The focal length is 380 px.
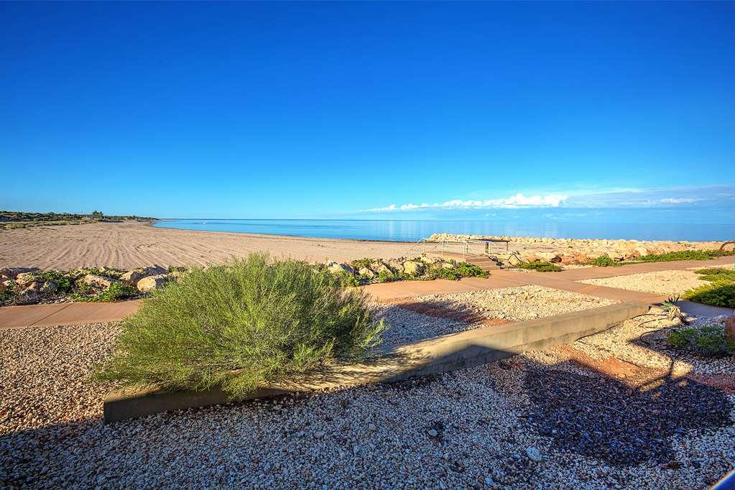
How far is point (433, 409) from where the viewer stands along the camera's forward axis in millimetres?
3535

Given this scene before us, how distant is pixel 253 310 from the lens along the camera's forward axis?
10.3ft

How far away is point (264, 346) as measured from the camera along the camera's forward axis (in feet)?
10.3

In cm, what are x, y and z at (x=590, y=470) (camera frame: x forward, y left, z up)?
(279, -163, -164)

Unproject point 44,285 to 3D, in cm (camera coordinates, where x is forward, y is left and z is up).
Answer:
(738, 622, -78)

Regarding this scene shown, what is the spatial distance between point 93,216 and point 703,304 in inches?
3764

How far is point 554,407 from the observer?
3662 millimetres

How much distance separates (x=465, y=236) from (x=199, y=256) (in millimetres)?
24009

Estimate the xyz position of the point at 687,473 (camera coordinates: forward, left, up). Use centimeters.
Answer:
(275, -230, -164)

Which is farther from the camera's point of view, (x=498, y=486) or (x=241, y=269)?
(x=241, y=269)

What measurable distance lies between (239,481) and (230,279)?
1.74 metres

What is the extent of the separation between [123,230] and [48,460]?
40245 millimetres

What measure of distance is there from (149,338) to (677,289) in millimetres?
11234

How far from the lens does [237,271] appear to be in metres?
3.69

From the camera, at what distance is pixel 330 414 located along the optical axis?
3.36 meters

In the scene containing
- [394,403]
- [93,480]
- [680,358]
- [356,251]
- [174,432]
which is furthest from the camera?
[356,251]

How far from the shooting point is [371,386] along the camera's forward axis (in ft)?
12.8

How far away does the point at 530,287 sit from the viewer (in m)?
9.23

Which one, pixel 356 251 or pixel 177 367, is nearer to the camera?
pixel 177 367

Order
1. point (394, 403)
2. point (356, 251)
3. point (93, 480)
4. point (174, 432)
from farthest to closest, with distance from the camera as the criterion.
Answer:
point (356, 251) → point (394, 403) → point (174, 432) → point (93, 480)

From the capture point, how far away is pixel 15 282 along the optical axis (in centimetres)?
733

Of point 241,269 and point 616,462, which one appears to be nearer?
point 616,462

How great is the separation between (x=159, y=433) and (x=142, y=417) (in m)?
0.32
